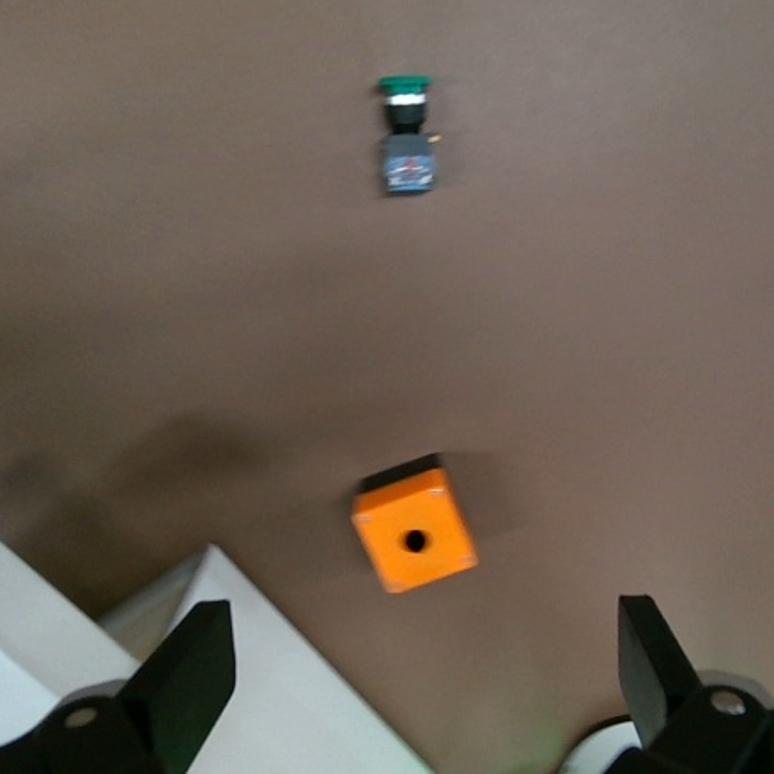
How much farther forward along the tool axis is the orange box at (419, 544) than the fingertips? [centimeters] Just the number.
35.4
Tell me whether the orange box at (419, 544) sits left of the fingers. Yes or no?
yes
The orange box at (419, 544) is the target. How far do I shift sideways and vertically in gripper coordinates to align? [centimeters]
2.7 left; 12.3 down
